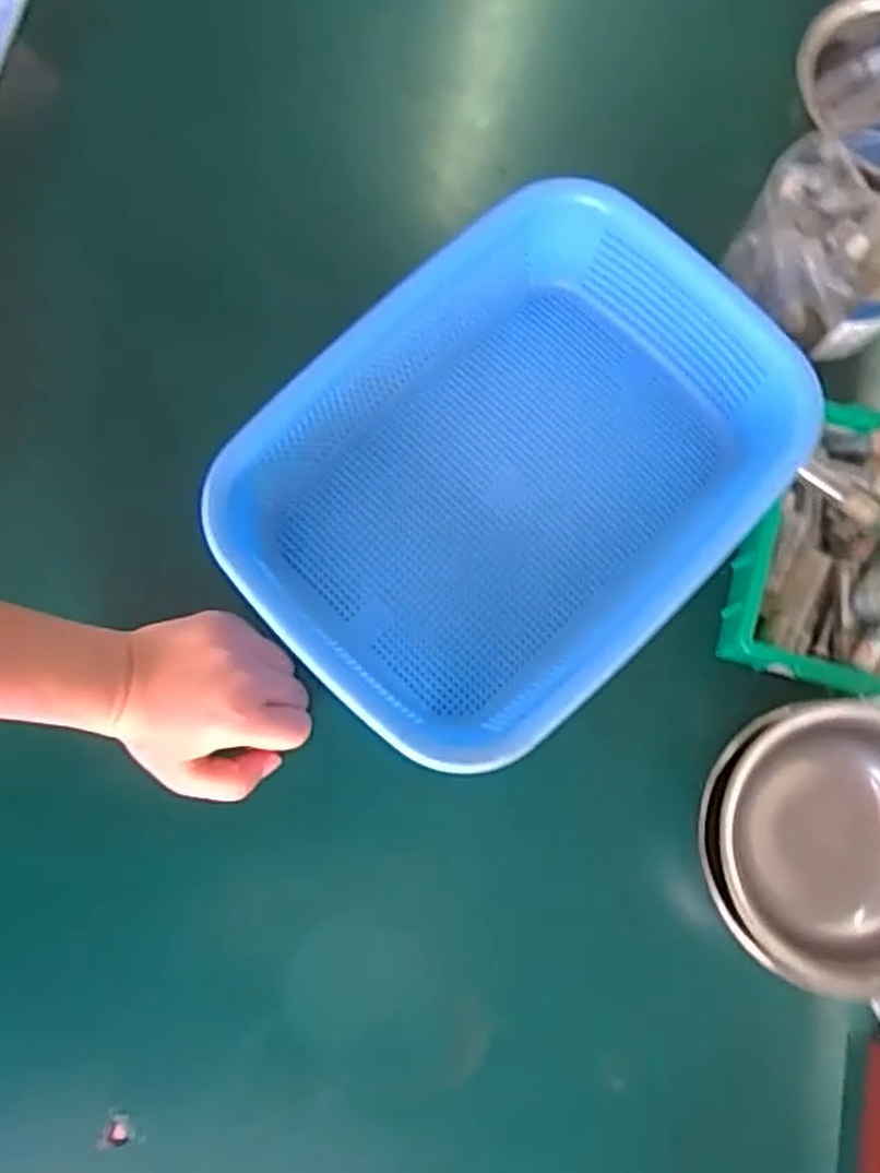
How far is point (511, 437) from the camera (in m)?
0.44
